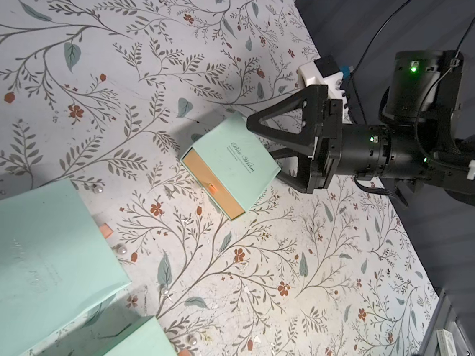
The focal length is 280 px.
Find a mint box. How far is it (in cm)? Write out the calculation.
Pixel: (228, 162)
Edge pixels: (207, 132), (258, 198)
Size in pixels = √((258 - 207)² + (198 - 132)²) = 83 px
Physical size ≈ 9.1 cm
Depth = focal length × physical size / size in pixels = 280 × 9.1 / 83 = 30.7 cm
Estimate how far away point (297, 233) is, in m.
0.409
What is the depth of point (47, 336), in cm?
18.5
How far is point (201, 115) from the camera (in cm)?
36.2
